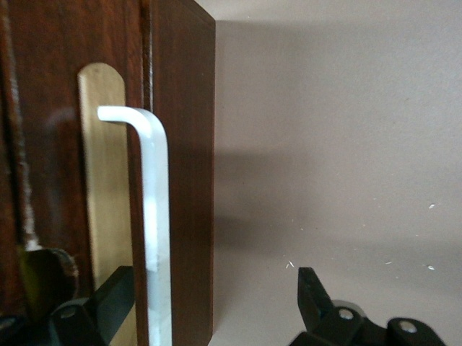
Q1. Would you say the handle at (154, 208) is less than 0.08 m from the gripper's fingertips?
1. Yes
2. No
A1. 1.

